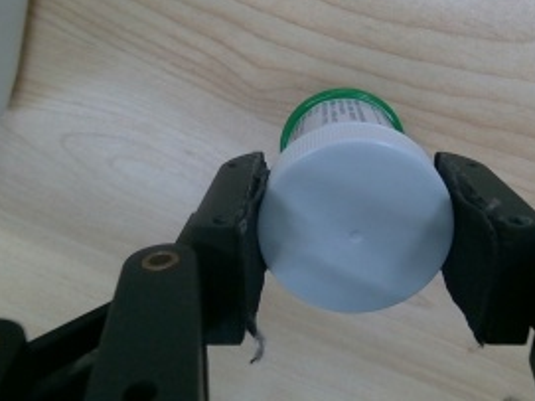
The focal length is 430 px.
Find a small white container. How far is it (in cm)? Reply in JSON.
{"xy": [354, 218], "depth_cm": 8.4}
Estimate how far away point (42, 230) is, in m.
0.194
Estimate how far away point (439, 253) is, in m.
0.087
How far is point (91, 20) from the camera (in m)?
0.158
